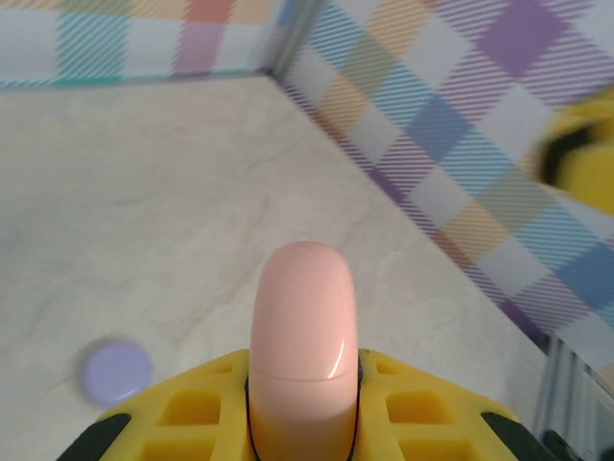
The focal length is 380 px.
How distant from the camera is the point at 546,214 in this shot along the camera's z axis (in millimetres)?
604

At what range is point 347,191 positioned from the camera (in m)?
0.62

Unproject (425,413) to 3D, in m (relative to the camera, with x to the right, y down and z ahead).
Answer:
(0.023, 0.033, 0.068)

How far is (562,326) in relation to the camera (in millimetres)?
644

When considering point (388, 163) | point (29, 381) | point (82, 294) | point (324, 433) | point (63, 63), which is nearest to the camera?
point (324, 433)

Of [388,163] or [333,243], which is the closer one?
[333,243]

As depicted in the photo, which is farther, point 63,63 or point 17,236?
point 63,63

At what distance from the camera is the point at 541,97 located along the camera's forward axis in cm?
55.6

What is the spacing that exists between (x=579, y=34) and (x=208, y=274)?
1.908 ft

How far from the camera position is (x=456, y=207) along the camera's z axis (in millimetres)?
687

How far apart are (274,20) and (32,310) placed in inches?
24.92

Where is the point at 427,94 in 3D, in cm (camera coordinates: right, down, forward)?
(21.9, -23.8, 65.1)

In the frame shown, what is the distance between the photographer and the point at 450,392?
6.8 cm

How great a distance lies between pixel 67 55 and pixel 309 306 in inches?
21.82

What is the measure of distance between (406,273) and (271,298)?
0.52 meters

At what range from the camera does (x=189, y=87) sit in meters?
0.60

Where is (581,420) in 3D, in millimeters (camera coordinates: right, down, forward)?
(408, 274, 544)

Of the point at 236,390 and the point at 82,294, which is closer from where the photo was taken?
the point at 236,390

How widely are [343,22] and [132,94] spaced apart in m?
0.41

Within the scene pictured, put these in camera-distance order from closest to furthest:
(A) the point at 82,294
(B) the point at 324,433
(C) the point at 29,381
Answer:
1. (B) the point at 324,433
2. (C) the point at 29,381
3. (A) the point at 82,294

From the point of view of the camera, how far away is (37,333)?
292 millimetres

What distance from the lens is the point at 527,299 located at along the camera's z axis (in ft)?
2.18

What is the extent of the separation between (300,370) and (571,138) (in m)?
0.13
